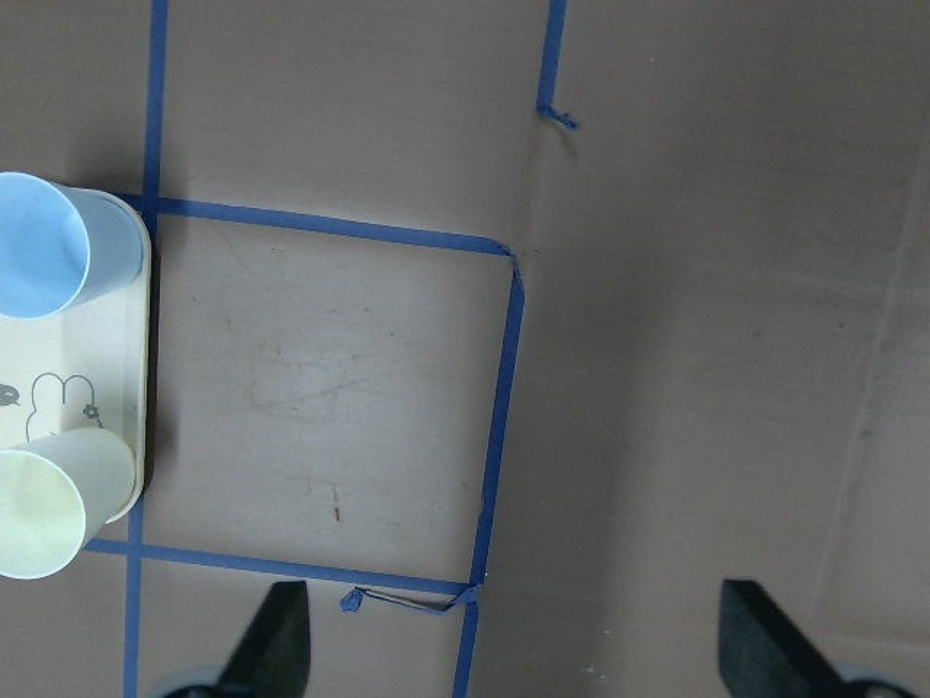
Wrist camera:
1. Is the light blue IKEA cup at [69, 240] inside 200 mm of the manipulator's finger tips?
no
